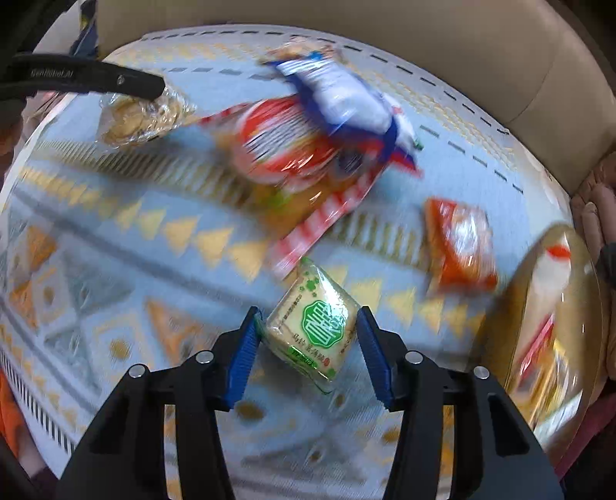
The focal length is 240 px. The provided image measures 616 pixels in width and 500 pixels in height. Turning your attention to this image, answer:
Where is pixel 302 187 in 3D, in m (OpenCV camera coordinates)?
(-0.003, -0.038, 0.132)

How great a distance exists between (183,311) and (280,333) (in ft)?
0.24

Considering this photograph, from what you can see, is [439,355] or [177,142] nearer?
[439,355]

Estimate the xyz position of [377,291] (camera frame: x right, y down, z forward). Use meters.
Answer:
(0.046, 0.024, 0.152)

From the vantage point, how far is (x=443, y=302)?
6.12 inches

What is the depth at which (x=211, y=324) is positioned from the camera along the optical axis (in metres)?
0.13

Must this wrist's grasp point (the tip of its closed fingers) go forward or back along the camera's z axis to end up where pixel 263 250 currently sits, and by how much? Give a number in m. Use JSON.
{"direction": "forward", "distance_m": 0.022}

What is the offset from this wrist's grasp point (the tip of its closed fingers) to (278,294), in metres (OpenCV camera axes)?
(-0.019, -0.012, 0.014)

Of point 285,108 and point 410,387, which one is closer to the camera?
point 410,387

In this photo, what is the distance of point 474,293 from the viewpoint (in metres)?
0.16

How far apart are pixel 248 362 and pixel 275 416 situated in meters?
0.06

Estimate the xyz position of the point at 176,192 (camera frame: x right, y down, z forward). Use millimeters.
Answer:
(-98, -47, 155)

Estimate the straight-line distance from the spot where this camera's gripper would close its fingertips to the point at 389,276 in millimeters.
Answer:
65

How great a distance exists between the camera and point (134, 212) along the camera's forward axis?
0.15 m

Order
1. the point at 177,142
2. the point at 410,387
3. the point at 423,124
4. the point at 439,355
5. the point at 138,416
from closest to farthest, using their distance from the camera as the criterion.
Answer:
1. the point at 138,416
2. the point at 410,387
3. the point at 439,355
4. the point at 177,142
5. the point at 423,124

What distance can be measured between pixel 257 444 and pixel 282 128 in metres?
0.19

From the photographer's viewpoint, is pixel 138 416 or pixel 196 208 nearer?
pixel 138 416

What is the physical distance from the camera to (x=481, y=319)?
0.512 feet

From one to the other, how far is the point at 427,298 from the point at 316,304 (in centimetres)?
9.2

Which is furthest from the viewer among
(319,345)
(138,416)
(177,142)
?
(177,142)

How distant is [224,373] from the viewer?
7.1 centimetres

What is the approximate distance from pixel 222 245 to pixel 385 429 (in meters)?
0.17

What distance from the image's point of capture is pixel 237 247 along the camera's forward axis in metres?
0.15

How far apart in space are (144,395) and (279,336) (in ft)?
0.21

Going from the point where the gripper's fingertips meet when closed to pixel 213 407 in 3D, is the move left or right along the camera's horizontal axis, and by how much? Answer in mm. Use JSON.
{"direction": "left", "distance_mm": 31}

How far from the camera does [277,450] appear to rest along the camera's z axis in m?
0.11

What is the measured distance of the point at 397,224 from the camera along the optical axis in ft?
0.56
